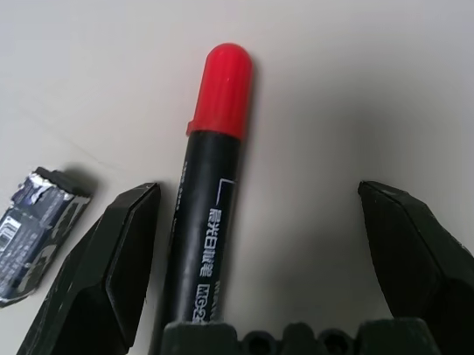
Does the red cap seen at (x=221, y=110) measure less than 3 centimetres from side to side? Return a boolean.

true

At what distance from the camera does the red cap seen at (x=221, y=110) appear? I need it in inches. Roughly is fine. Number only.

4

